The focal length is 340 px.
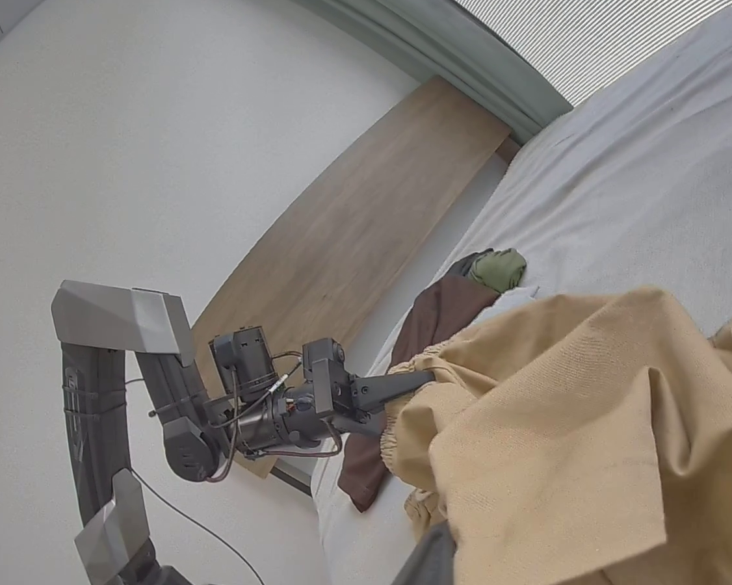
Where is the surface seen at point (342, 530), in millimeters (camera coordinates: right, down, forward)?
(-54, 359, 452)

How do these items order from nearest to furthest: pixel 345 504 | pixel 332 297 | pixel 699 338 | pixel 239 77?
pixel 699 338 < pixel 345 504 < pixel 332 297 < pixel 239 77

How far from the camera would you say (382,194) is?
3.595 feet

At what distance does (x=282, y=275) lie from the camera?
99.3 centimetres

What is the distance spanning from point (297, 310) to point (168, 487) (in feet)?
2.12

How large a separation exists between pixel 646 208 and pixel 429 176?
911 mm

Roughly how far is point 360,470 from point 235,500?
678 millimetres

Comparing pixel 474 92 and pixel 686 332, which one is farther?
pixel 474 92

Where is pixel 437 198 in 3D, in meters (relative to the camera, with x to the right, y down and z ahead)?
(0.230, -0.320, 1.118)

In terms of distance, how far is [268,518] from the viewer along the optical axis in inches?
34.80

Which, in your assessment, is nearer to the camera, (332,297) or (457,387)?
(457,387)

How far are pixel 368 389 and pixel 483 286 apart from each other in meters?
0.27

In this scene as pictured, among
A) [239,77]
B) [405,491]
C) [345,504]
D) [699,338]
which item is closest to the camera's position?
[699,338]

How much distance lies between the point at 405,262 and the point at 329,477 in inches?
25.43

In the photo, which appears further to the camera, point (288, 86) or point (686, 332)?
point (288, 86)

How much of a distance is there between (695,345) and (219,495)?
1122 millimetres

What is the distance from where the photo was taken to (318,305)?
0.98 meters

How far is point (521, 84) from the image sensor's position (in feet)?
3.45

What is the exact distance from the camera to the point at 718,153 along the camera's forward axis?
212 mm

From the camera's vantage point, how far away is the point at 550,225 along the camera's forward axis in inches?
19.13

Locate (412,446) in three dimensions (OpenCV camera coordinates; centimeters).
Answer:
(2.9, 10.5, 21.5)

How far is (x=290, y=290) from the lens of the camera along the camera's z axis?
98.5 centimetres

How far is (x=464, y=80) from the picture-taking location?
1172 millimetres
